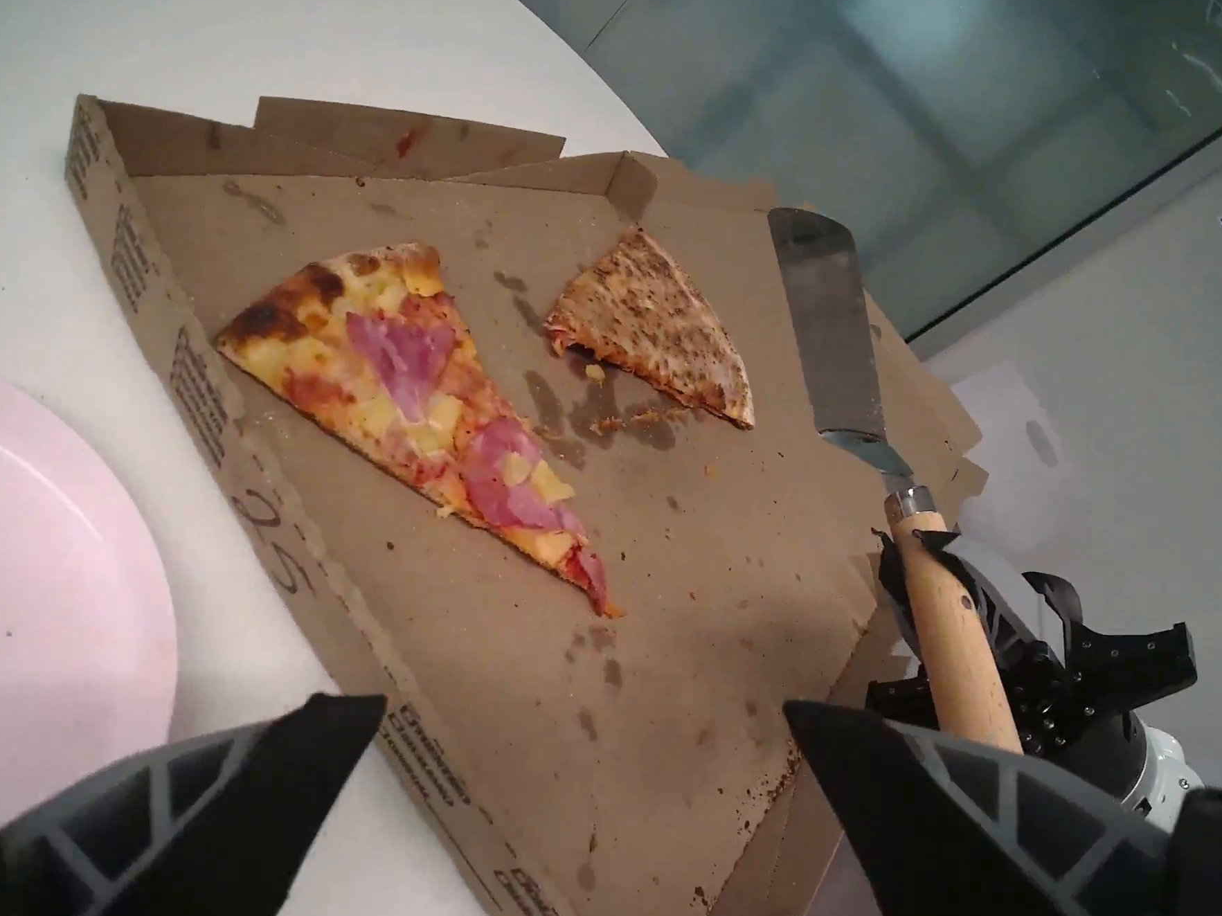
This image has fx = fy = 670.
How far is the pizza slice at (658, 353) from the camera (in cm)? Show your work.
Physical size ≈ 13.1 cm
Opposite edges: (584, 271), (709, 410)
Apparent size = √((709 − 584)² + (410 − 271)²) = 187 px
Distance from the camera = focal length × physical size ÷ apparent size = 670 × 13.1 ÷ 187 = 46.9 cm
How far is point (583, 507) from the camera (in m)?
0.357
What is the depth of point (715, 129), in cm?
104.5
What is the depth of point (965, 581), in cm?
25.2
